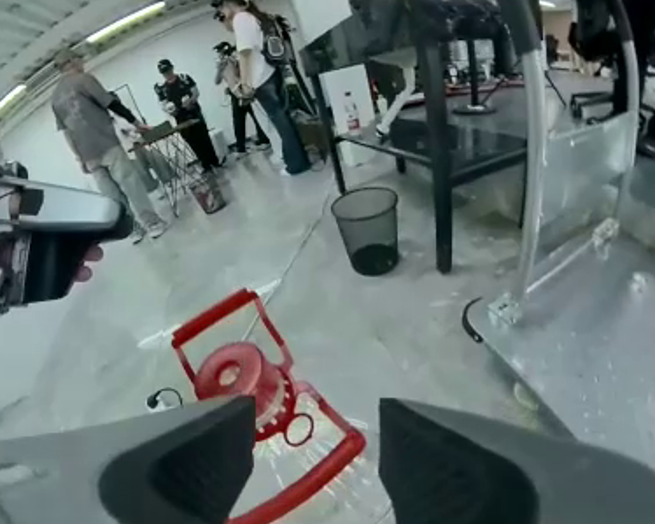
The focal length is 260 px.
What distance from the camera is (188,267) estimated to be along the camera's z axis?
1392mm

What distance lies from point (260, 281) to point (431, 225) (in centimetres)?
79.4

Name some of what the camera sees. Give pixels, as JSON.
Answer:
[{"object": "jug", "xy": [228, 375]}]

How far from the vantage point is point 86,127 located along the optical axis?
1343 millimetres

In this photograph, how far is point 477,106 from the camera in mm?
1439

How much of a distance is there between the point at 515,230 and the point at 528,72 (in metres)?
0.884

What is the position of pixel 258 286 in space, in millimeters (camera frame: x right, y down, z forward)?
(-293, 104, 1087)

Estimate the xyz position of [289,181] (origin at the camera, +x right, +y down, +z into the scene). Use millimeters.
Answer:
(-299, -649, 2055)

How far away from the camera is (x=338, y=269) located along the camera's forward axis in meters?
1.051

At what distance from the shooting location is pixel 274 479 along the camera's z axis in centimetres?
51.3

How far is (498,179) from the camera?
3.264ft

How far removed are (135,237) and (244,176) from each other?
123.4cm

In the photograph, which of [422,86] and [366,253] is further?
[366,253]

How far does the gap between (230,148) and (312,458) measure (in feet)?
15.451

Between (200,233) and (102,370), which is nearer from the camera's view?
(102,370)

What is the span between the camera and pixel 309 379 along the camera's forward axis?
70.5 cm

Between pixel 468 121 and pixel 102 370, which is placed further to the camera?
pixel 468 121

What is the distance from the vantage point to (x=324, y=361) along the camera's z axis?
0.741m
